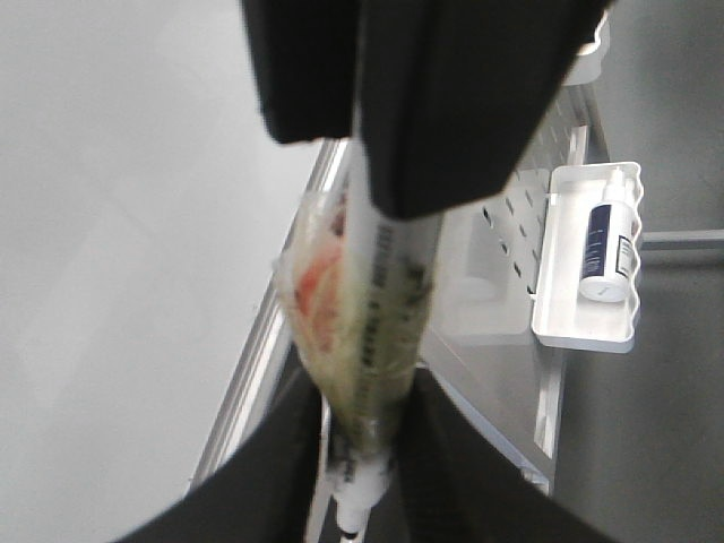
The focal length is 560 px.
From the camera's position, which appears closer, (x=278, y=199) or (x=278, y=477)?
(x=278, y=477)

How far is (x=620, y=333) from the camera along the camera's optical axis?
1.609 feet

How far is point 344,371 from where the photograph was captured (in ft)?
0.287

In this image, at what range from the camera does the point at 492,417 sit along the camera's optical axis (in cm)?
39.9

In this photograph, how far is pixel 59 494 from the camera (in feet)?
0.478

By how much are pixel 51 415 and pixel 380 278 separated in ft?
0.391

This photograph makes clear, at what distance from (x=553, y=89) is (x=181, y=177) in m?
0.156

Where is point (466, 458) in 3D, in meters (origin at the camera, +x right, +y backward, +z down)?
(0.015, -0.080, 0.030)

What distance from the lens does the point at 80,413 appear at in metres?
0.154

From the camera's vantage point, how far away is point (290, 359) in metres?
0.221

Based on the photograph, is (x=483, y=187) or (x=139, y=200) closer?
(x=483, y=187)

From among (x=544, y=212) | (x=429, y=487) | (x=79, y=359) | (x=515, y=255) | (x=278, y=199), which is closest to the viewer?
(x=429, y=487)

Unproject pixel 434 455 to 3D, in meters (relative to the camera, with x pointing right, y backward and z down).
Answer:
(0.011, -0.088, 0.032)

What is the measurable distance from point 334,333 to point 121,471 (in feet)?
0.364

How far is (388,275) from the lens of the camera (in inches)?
2.89

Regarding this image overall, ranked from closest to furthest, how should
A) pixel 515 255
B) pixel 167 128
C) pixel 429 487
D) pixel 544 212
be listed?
1. pixel 429 487
2. pixel 167 128
3. pixel 515 255
4. pixel 544 212

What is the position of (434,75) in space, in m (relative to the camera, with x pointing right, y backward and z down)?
(0.007, -0.052, -0.016)

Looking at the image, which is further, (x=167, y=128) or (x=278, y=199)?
(x=278, y=199)

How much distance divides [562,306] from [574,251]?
5.8 cm

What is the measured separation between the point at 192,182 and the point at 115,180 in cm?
2.9

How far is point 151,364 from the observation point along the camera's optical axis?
0.565 ft

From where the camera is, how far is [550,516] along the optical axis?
6.6cm

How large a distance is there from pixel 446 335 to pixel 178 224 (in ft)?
0.668
